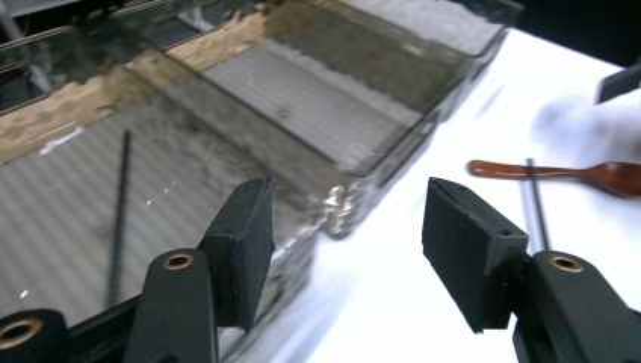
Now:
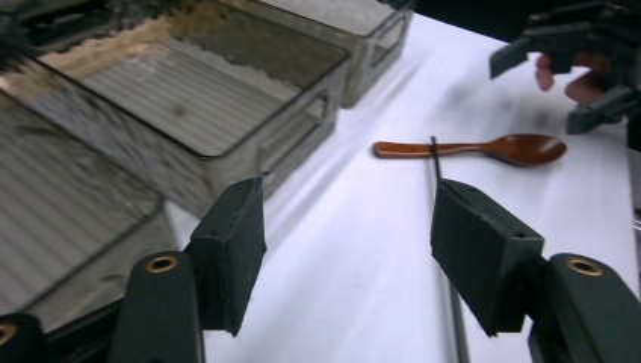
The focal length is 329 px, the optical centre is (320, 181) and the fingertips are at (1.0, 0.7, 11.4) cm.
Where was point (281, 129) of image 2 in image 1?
[405, 147]
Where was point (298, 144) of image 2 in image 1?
[406, 159]
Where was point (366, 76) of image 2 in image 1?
[464, 92]
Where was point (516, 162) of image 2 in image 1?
[615, 192]
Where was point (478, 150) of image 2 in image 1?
[574, 176]
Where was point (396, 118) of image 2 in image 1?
[490, 136]
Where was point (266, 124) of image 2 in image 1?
[398, 144]
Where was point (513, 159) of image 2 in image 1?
[612, 188]
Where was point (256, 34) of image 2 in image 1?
[356, 42]
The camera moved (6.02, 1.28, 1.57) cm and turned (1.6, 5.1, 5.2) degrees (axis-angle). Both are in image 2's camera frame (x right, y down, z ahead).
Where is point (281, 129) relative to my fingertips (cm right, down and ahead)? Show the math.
Same point in image 1: (405, 147)
Lens distortion: small
Corrected for the turn = (405, 147) rotated by (-1.6, -5.1, -5.2) degrees = (371, 151)
Shift in x = 371 - 281 = 90 px
Pixels from centre = 371 - 320 = 51 px
Depth = (focal length × move right - pixels from centre × move ahead) / shift = (329 × 6.02 - 51 × 1.57) / 90 = (1980.58 - 80.07) / 90 = 1900.51 / 90 = 21.1 cm
Right of the camera = (x - centre x) × depth / focal length = (281 - 320) × 21.1 / 329 = -2.5 cm
Down from the camera = (y - centre y) × depth / focal length = (129 - 181) × 21.1 / 329 = -3.3 cm
Offset = (right, down, depth) - fingertips = (-2.5, -3.3, 21.1) - (1.0, 0.7, 11.4) = (-3.5, -4.0, 9.7) cm
Would closing now pinch that exact spot? no
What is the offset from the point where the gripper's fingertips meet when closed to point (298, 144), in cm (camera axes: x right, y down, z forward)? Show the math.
Same point in image 1: (406, 159)
Lens distortion: small
Corrected for the turn = (406, 159) rotated by (-1.6, -5.1, -5.2) degrees = (373, 162)
Shift in x = 373 - 298 = 75 px
Pixels from centre = 373 - 320 = 53 px
Depth = (focal length × move right - pixels from centre × move ahead) / shift = (329 × 6.02 - 53 × 1.57) / 75 = (1980.58 - 83.21) / 75 = 1897.37 / 75 = 25.3 cm
Right of the camera = (x - centre x) × depth / focal length = (298 - 320) × 25.3 / 329 = -1.7 cm
Down from the camera = (y - centre y) × depth / focal length = (144 - 181) × 25.3 / 329 = -2.8 cm
Offset = (right, down, depth) - fingertips = (-1.7, -2.8, 25.3) - (1.0, 0.7, 11.4) = (-2.7, -3.5, 13.9) cm
Would closing now pinch that exact spot? no
